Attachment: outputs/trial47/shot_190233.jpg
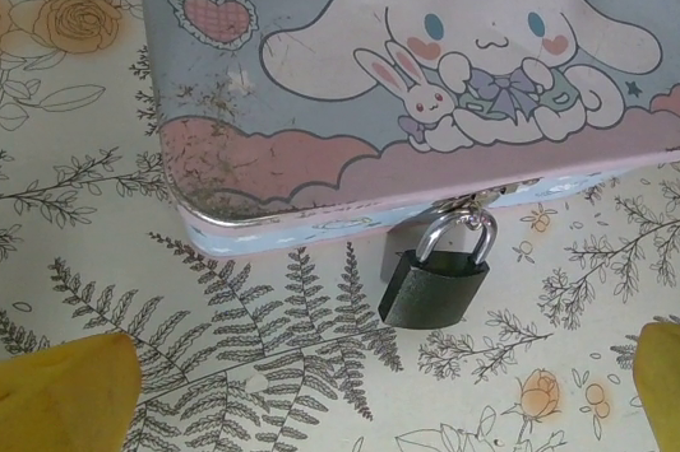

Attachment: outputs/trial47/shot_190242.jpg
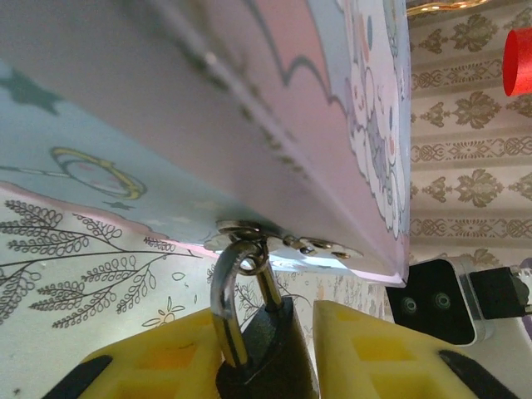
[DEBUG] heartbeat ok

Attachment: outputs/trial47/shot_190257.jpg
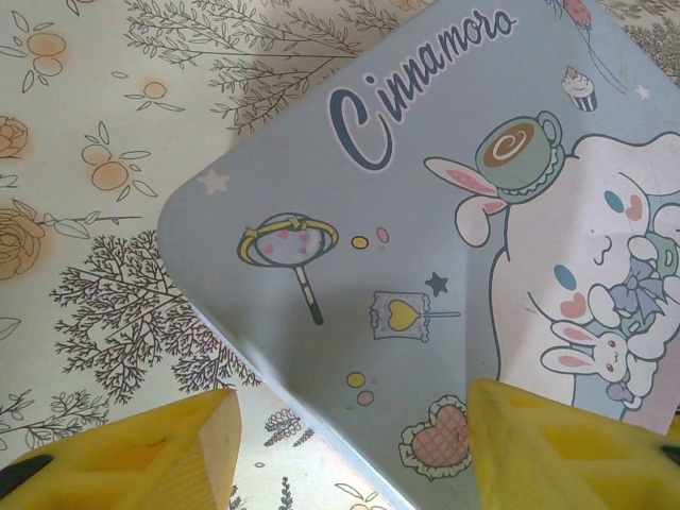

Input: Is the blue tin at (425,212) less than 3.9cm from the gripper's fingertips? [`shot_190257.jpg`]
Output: no
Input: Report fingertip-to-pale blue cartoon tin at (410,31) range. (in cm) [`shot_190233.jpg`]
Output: about 8.2cm
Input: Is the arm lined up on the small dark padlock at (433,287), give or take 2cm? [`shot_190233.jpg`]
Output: no
